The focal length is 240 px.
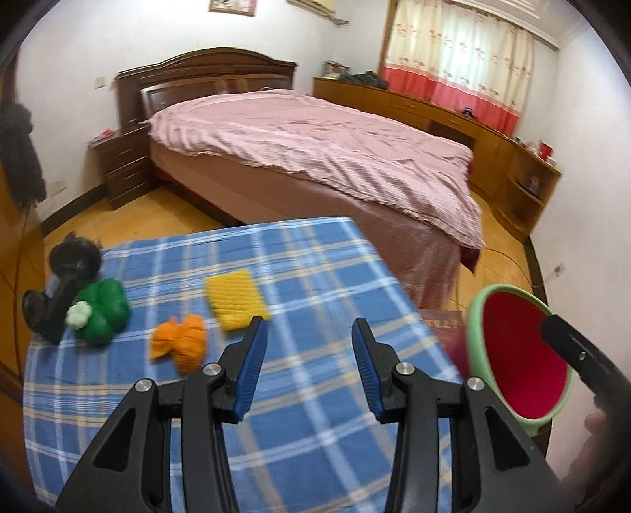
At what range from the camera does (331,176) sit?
30.24 inches

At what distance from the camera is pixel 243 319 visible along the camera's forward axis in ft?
0.794

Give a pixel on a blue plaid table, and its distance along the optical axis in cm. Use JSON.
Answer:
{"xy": [315, 284], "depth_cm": 30.8}

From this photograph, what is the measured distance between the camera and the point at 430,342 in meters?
0.255

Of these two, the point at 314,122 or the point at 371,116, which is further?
the point at 371,116

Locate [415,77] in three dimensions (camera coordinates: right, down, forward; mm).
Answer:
(1274, -2273, 2159)

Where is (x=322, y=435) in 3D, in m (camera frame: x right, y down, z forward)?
(0.008, 0.155, 0.175)

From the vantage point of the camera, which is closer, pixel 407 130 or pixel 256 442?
pixel 256 442

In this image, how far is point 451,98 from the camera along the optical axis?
213.4cm

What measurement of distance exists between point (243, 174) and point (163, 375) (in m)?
0.881

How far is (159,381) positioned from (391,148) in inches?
47.15

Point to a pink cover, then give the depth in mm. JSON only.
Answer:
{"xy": [315, 154], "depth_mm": 827}

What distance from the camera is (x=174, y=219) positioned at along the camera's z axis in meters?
1.269

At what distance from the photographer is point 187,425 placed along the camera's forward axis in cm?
4.9

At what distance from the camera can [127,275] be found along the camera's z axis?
272mm

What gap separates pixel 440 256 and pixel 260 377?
0.632m

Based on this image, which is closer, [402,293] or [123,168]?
[402,293]

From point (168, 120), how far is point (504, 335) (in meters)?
1.936

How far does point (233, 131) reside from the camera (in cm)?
103.2
